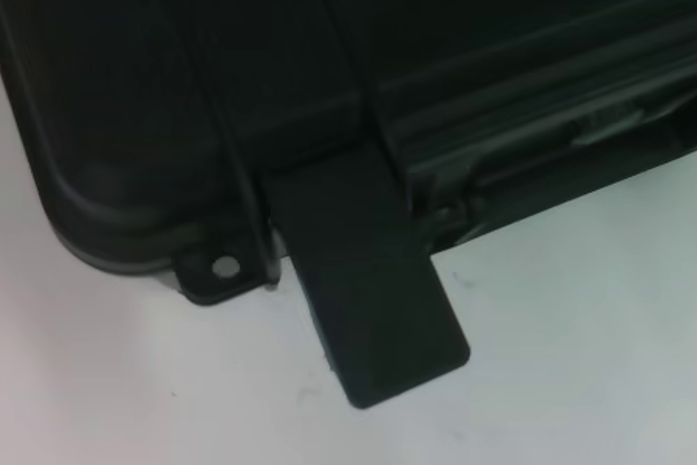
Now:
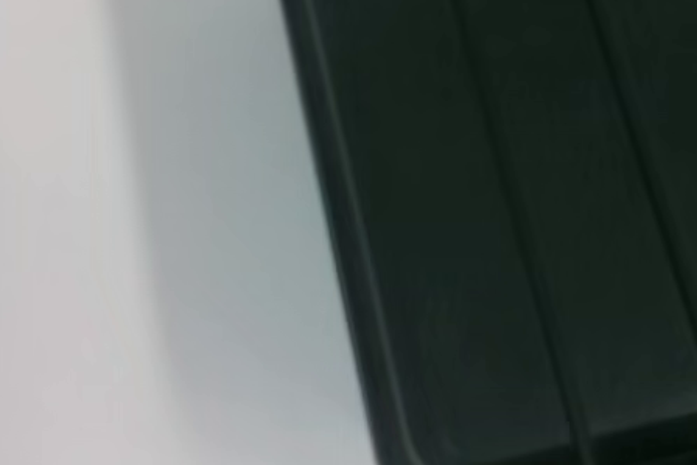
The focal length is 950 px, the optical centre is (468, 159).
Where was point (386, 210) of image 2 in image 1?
out of view
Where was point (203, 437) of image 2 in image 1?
out of view
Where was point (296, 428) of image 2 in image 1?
[40, 276]
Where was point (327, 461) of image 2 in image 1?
[77, 303]
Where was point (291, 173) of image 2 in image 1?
hidden
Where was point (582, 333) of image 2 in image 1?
[232, 52]
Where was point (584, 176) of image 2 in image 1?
out of view
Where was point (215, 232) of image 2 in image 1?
out of view
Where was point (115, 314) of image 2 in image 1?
out of view
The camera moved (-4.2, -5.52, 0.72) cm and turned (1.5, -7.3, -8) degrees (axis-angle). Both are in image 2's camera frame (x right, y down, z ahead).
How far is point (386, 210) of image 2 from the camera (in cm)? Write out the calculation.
Match in image 1: out of view, so can't triangulate
Estimated depth ≈ 19.7 cm
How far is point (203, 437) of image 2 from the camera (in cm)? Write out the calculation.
Match in image 1: out of view, so can't triangulate
Estimated depth ≈ 29.0 cm
